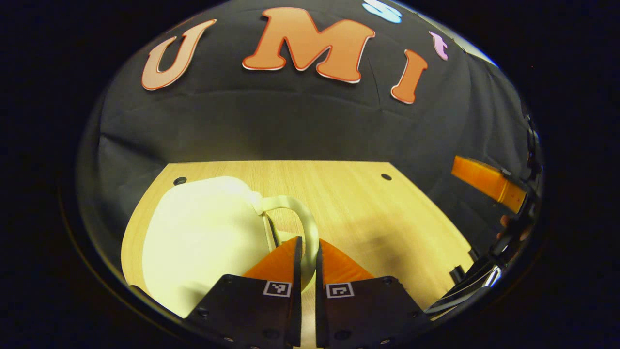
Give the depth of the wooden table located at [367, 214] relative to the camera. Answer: About 46.1 centimeters
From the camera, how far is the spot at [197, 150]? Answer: About 49.2 centimeters
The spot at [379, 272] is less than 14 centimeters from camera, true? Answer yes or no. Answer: No
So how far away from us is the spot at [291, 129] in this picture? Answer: About 55.2 centimeters
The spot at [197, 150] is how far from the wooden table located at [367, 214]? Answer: About 68.1 centimeters
